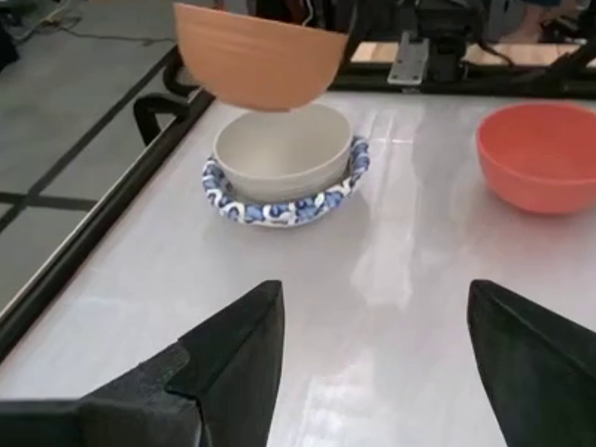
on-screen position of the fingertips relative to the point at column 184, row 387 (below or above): above
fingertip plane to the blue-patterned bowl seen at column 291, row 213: 40.2cm
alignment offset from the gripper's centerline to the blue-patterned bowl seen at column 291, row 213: left: 5.5cm and down: 11.7cm
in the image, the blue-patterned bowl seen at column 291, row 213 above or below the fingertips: above
